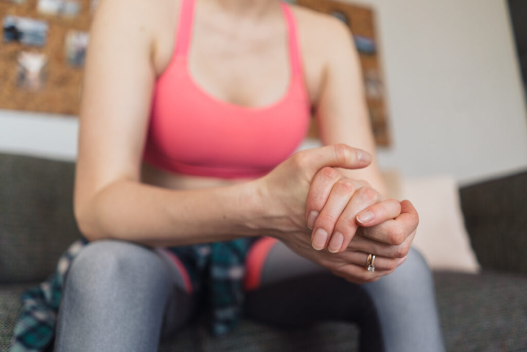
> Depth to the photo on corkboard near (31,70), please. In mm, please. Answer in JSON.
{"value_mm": 1178}
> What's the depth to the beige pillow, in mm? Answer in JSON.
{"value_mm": 1183}
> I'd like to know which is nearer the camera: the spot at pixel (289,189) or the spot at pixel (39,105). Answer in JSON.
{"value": "spot at pixel (289,189)"}
